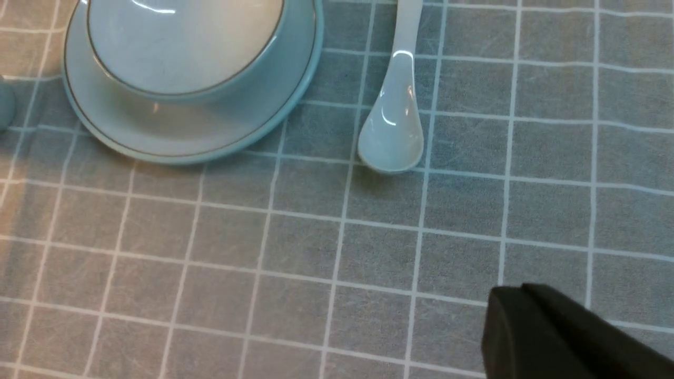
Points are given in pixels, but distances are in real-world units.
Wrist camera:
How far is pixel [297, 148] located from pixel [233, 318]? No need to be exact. roughly 115 mm
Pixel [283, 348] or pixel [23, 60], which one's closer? pixel [283, 348]
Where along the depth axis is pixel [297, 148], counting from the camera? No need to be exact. roughly 315 mm
